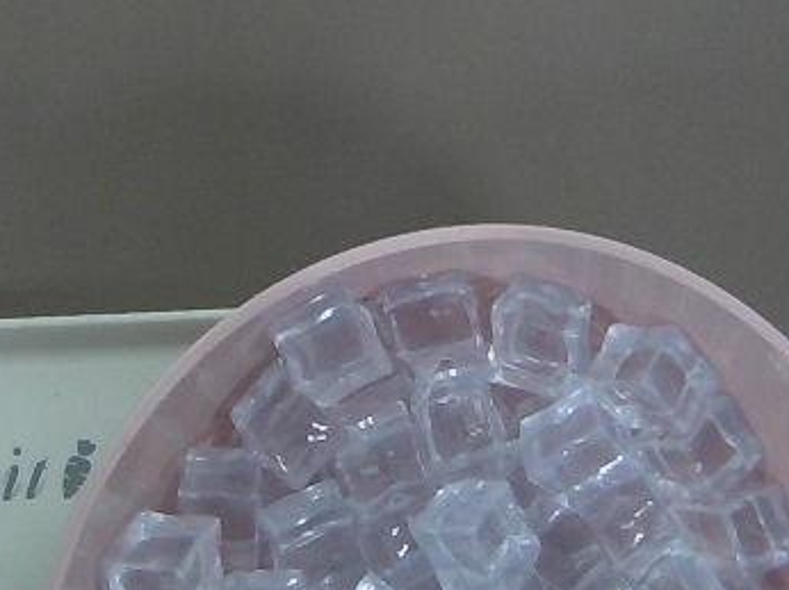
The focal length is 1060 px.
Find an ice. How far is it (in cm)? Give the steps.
Location: (163, 556)
Edge pixels: (103, 575), (220, 575)
Size in pixels = 220 − 103 = 117 px
Real size ≈ 2.8 cm
Depth = focal length × real size / size in pixels = 1060 × 2.8 / 117 = 25.4 cm
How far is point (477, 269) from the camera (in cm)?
27.1
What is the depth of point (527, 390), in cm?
27.7
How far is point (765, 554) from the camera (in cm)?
27.4
